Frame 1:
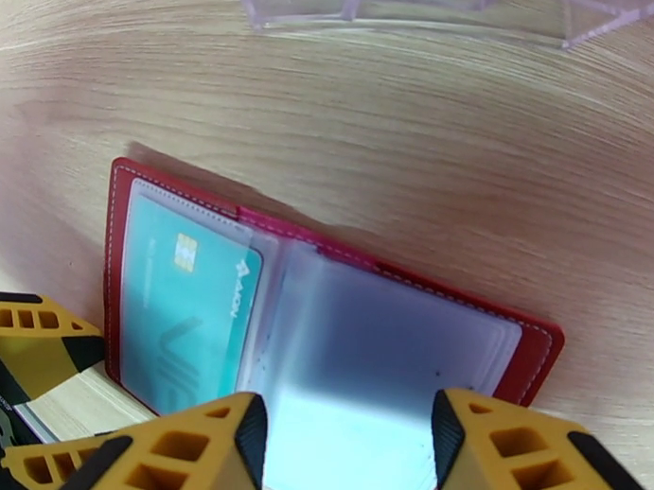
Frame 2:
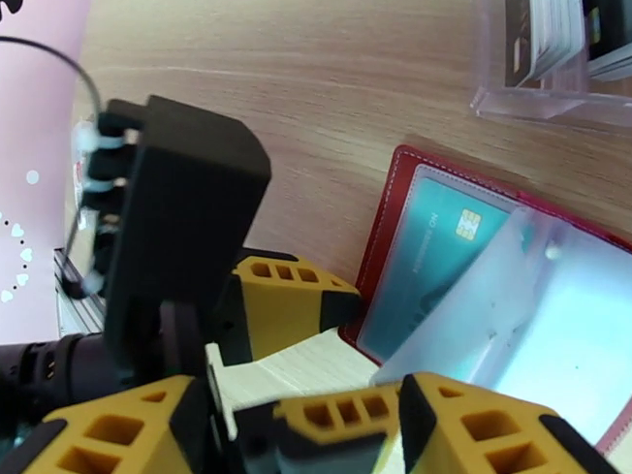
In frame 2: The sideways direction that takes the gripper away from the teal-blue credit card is left.
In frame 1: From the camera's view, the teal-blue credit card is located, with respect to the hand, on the left.
